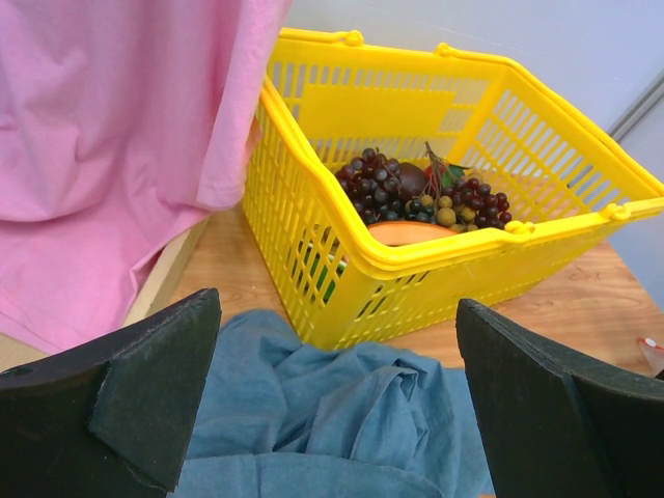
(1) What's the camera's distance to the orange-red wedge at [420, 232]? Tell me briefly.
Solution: The depth is 21.5 inches.
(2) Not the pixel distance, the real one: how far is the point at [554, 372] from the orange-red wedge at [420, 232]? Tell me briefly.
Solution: Somewhere around 18.6 inches.
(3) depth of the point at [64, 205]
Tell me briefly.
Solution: The depth is 16.9 inches.
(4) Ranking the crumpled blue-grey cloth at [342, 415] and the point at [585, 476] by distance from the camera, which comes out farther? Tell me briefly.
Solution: It's the crumpled blue-grey cloth at [342, 415].
